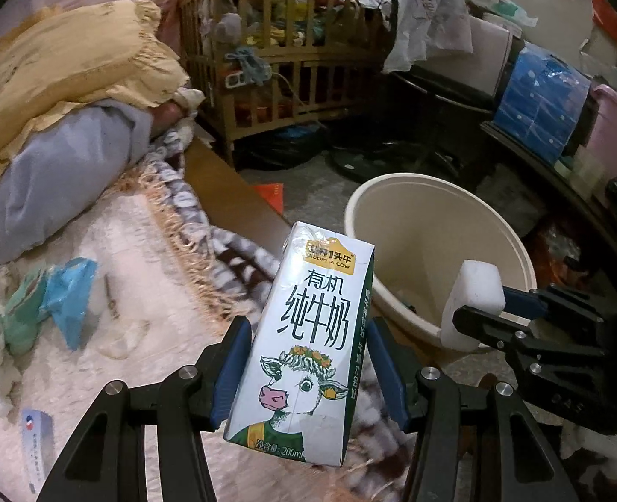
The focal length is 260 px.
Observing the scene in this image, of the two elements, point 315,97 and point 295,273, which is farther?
point 315,97

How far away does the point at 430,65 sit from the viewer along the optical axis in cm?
82.4

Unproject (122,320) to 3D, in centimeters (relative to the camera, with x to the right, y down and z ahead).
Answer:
(-17.1, 6.2, 19.2)

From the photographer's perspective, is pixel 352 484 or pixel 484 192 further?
pixel 484 192

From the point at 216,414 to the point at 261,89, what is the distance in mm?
1006

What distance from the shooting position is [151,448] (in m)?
0.12

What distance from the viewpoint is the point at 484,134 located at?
2.393 ft

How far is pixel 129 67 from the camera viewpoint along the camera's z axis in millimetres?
229

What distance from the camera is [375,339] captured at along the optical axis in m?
0.10

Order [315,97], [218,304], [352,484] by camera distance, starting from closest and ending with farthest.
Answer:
[352,484], [218,304], [315,97]

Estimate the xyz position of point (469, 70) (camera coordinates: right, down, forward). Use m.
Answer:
(0.652, -0.742, 0.734)

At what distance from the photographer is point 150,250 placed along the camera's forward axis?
23.6cm

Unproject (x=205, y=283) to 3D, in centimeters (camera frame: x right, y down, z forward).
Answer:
(-9.0, 2.8, 21.7)

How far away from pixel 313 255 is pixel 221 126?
941 millimetres

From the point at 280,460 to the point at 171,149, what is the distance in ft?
1.31

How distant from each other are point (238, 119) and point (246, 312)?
891 mm

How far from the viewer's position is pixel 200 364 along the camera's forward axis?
82 mm

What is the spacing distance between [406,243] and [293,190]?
69.2cm

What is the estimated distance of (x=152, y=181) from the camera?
285 mm

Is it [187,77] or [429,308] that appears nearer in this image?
[187,77]

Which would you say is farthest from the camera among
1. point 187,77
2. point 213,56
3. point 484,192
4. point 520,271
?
point 484,192

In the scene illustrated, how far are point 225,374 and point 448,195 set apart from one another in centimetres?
39.3

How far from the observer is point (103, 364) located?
0.544 ft
